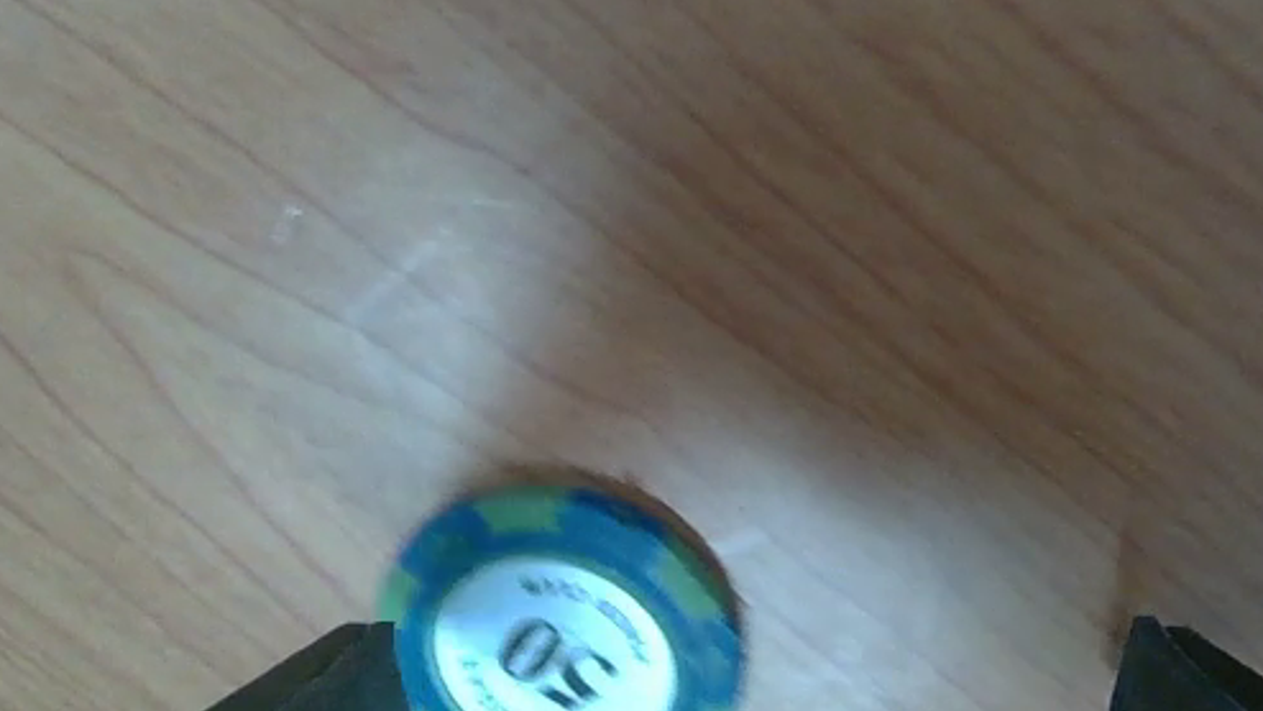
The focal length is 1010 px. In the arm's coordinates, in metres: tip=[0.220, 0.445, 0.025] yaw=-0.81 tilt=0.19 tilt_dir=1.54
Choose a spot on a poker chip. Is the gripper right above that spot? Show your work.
Poker chip: pixel (571, 648)
Spot straight below the gripper: (773, 620)
Gap right in the image: about -0.021 m
Gap up in the image: about -0.003 m
Image right, in the arm's axes = (cos(yaw), sin(yaw)) = (cos(-0.81), sin(-0.81)) = (0.689, -0.724)
Image up, in the arm's axes = (-sin(yaw), cos(yaw)) = (0.724, 0.689)
Move = gap right * image right + gap up * image up = -0.021 * (0.689, -0.724) + (-0.003) * (0.724, 0.689) = (-0.017, 0.013) m
Target = tip + move = (0.220, 0.445) + (-0.017, 0.013) = (0.203, 0.458) m
Length of the move = sqrt((-0.017)^2 + 0.013^2) = 0.021 m
Lined up (within 0.02 m)? 0.021 >= 0.02, so no
